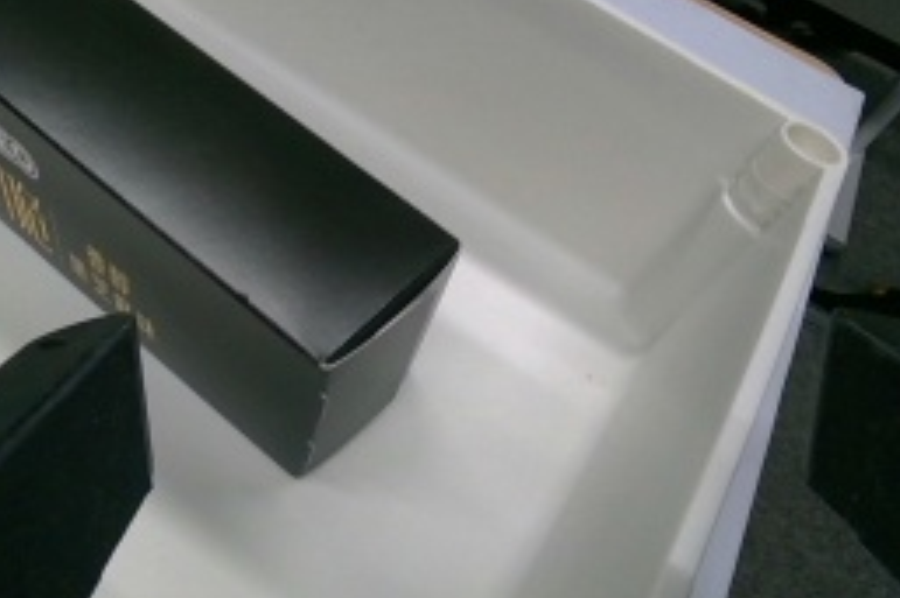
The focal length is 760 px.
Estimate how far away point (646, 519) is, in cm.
13.1
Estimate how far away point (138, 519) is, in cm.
17.3
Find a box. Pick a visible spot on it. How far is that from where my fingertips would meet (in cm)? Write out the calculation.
Where the fingertips would meet: at (472, 334), depth ≈ 11.2 cm
Box: at (127, 169), depth ≈ 16.2 cm
Forward = object depth − fingertip depth = 16.2 − 11.2 = 5.0 cm
Right of the fingertips ≈ -6.9 cm
Down from the fingertips ≈ -3.2 cm
Distance = √(forward² + right² + down²) = √(5.0² + (-6.9)² + (-3.2)²) = 9.1 cm
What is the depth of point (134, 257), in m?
0.169
